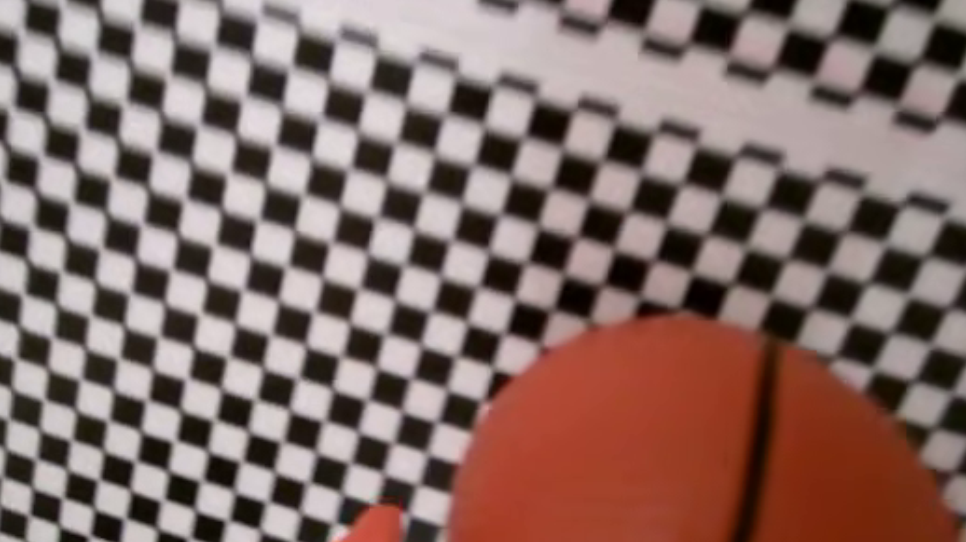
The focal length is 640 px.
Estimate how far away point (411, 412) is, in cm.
11.9
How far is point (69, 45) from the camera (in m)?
0.11
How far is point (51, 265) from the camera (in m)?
0.12
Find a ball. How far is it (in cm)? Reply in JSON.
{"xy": [702, 500], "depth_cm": 6.2}
